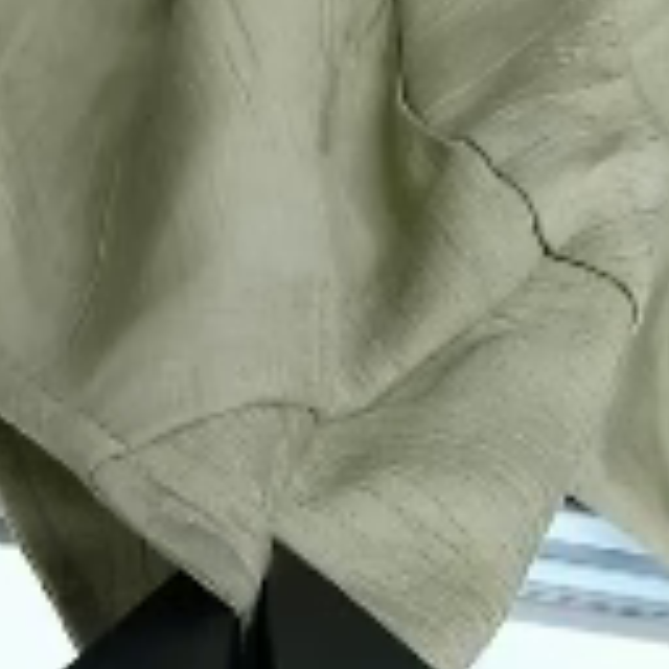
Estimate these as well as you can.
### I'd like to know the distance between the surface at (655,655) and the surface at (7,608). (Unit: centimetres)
23.7cm.

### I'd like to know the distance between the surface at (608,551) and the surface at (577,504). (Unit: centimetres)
2.4cm.

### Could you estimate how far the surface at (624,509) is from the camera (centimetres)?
39.9cm.

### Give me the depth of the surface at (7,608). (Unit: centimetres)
40.6cm.

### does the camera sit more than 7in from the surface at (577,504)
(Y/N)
Y.

